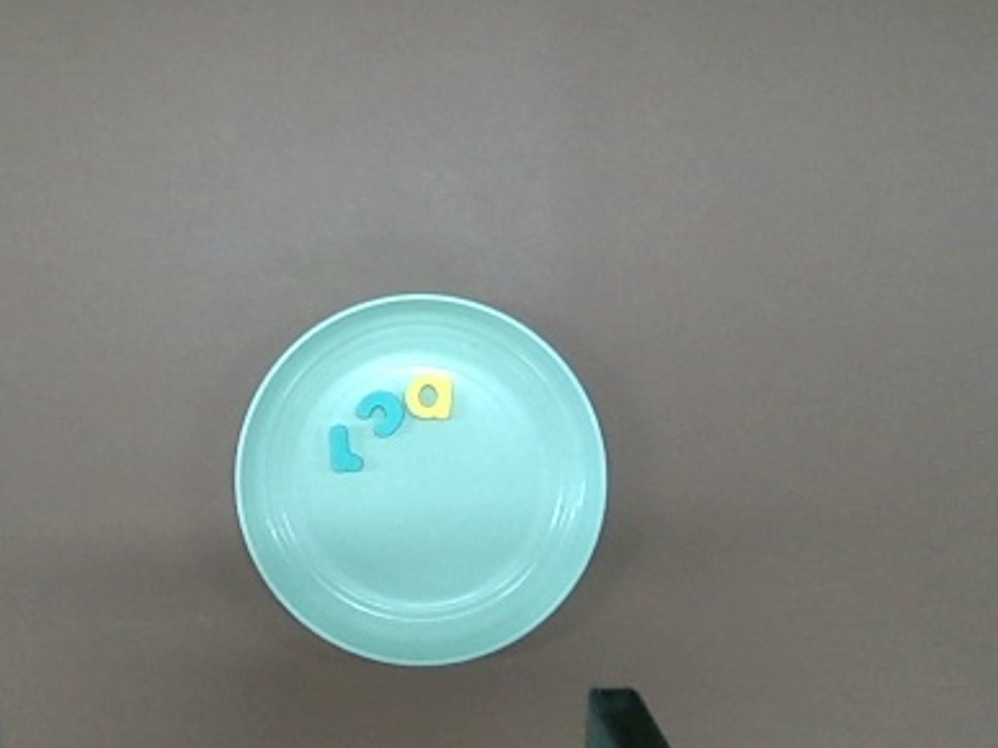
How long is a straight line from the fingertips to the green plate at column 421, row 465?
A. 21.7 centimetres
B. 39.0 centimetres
B.

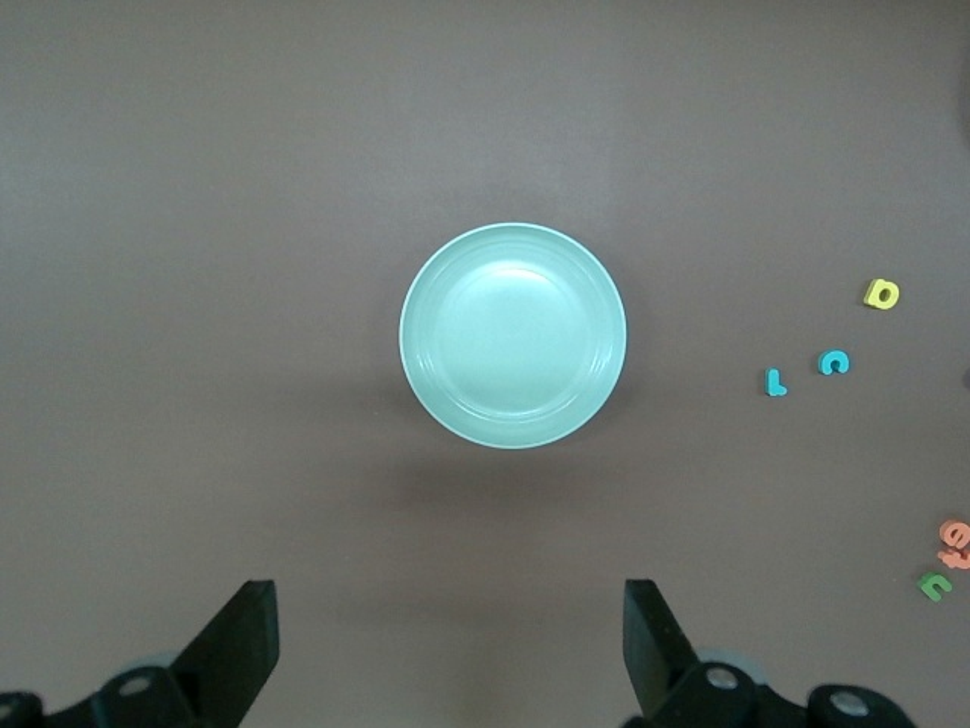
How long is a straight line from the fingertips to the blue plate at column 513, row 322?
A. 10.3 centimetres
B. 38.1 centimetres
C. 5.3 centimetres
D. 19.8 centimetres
B.

